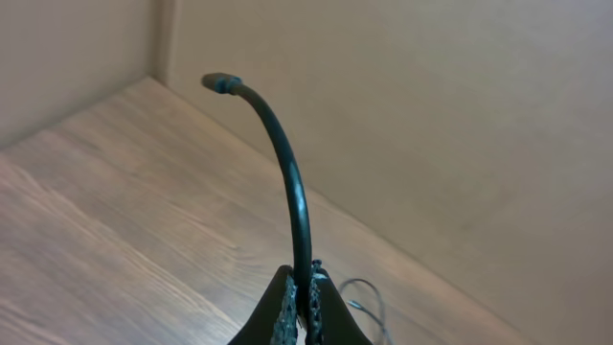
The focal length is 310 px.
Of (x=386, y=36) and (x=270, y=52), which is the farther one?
(x=270, y=52)

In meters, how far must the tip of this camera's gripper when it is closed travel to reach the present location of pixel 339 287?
0.64

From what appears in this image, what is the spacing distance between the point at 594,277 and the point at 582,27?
0.51m

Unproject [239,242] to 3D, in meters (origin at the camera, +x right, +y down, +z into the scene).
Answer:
(-0.145, 0.150, 0.666)

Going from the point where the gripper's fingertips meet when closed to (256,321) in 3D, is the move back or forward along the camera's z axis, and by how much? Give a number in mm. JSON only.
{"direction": "back", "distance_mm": 32}

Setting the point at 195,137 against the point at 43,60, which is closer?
the point at 43,60

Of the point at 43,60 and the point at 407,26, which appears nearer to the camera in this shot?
the point at 407,26

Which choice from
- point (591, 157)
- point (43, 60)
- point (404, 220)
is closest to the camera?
point (591, 157)

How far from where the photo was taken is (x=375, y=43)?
547 millimetres

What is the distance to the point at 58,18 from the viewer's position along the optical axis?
54.4cm

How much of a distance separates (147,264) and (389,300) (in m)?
0.53

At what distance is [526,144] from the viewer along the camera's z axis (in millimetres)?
536

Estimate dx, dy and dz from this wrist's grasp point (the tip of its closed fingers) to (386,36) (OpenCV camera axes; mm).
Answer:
(137, -267, 437)

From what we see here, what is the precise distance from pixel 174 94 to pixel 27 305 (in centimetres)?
55.7

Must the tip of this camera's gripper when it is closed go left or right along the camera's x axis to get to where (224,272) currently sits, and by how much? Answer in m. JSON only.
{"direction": "left", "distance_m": 0.164}

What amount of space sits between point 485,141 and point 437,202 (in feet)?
0.58

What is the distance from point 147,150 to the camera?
70.5 cm

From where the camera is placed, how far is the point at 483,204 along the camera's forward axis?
642 millimetres

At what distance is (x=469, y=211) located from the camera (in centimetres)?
66.6

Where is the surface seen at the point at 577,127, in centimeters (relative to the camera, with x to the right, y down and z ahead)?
(42.8, -7.2, 48.9)

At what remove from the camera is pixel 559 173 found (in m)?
0.54

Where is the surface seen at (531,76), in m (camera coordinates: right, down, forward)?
(0.346, -0.150, 0.476)

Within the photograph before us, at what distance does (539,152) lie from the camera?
535 mm

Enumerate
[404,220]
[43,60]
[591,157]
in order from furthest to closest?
[404,220] > [43,60] > [591,157]

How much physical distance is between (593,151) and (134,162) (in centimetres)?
86.0

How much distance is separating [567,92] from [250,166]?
64.1 centimetres

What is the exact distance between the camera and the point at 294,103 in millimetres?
694
